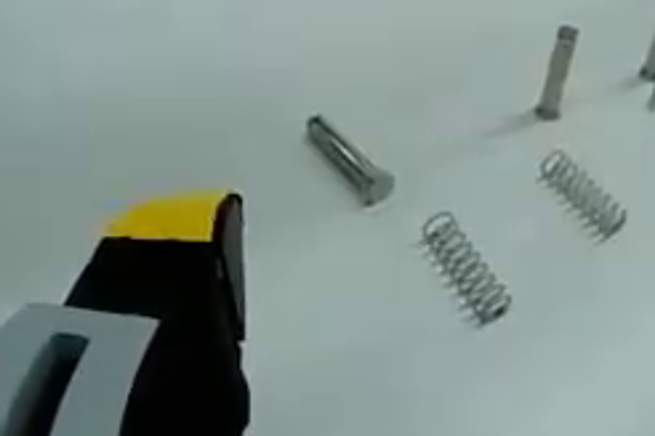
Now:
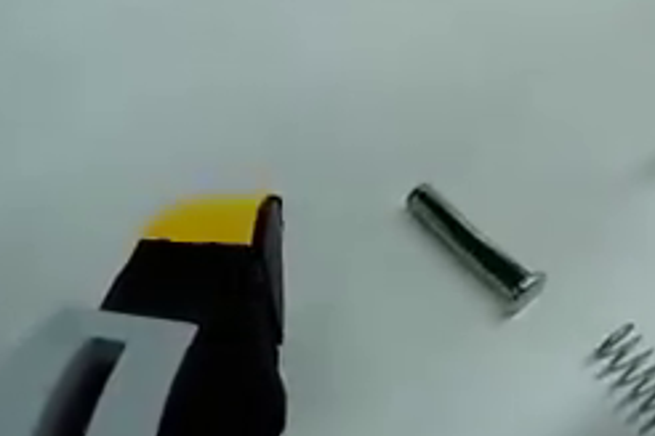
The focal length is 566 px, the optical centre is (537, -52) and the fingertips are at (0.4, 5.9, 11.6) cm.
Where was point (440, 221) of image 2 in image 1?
[329, 141]
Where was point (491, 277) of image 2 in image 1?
[357, 178]
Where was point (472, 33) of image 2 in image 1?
[384, 35]
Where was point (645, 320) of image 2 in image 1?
[462, 216]
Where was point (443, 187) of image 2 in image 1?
[337, 126]
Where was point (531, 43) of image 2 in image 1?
[428, 46]
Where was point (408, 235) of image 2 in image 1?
[304, 151]
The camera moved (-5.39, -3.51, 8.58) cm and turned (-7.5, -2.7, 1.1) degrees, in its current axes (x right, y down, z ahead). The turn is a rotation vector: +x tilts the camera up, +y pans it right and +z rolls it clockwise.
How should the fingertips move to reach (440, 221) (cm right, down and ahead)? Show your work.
Match in image 1: (329, 141)
Lens distortion: noticeable, but triangulation still works here
Corrected for the turn = (329, 141) rotated by (7.5, 2.7, -1.1) degrees = (368, 63)
Disparity in y = 63 − 221 = -158 px
Pixels from centre = 63 − (-52) = 115 px
Depth = (focal length × move down − pixels from centre × move ahead) / disparity = (566 × (-3.51) − 115 × 8.58) / (-158) = (-1986.66 − 986.7) / (-158) = -2973.36 / (-158) = 18.8 cm
Right of the camera ≈ -3.6 cm
Down from the camera ≈ 10.0 cm
From the fingertips = (right, down, depth) − fingertips = (-3.6, 10.0, 18.8) − (0.4, 5.9, 11.6) = (-4.0, 4.1, 7.2) cm
Between the fingers? no
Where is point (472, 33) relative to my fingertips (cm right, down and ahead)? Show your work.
Match in image 1: (384, 35)
Lens distortion: small
Corrected for the turn = (384, 35) rotated by (7.5, 2.7, -1.1) degrees = (415, -38)
Disparity in y = -38 − 33 = -71 px
Pixels from centre = -38 − (-52) = 14 px
Depth = (focal length × move down − pixels from centre × move ahead) / disparity = (566 × (-3.51) − 14 × 8.58) / (-71) = (-1986.66 − 120.12) / (-71) = -2106.78 / (-71) = 29.7 cm
Right of the camera = (x − centre x) × depth / focal length = (472 − 537) × 29.7 / 566 = -3.4 cm
Down from the camera = (y − centre y) × depth / focal length = (33 − (-52)) × 29.7 / 566 = 4.5 cm
From the fingertips = (right, down, depth) − fingertips = (-3.4, 4.5, 29.7) − (0.4, 5.9, 11.6) = (-3.8, -1.4, 18.1) cm
Between the fingers? no
